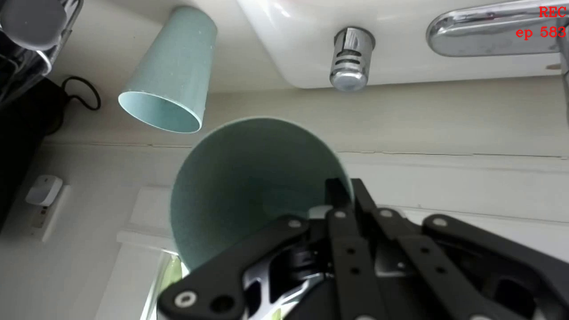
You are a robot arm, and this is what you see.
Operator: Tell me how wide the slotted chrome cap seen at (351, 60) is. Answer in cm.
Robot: 4.3 cm.
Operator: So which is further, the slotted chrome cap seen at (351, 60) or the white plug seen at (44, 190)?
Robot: The white plug.
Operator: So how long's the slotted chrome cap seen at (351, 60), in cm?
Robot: 6.7 cm.
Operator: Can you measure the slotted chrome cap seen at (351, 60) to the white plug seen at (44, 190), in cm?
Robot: 64.7 cm.
